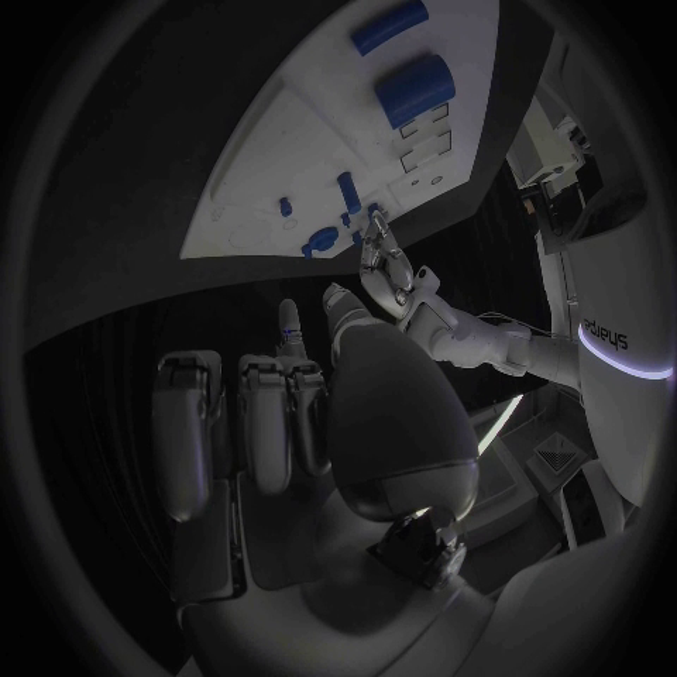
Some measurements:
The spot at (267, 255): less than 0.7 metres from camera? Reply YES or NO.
YES
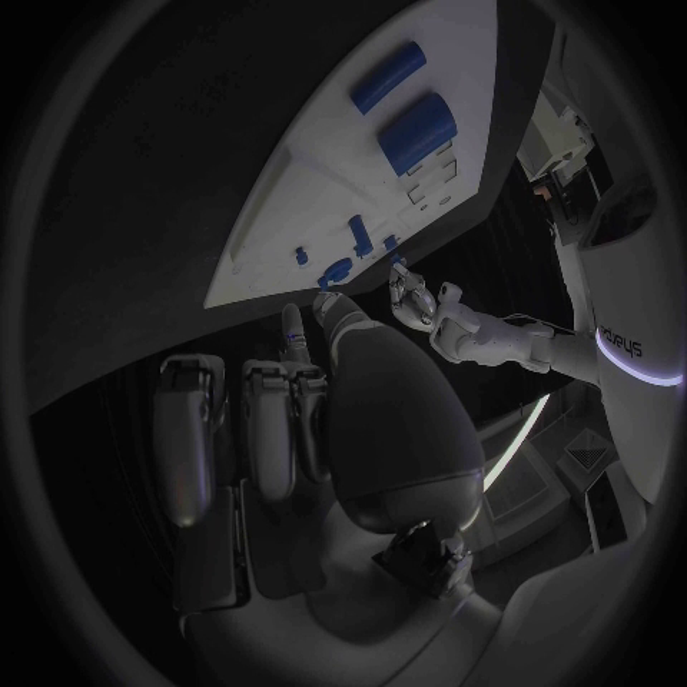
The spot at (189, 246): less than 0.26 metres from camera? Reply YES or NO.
YES
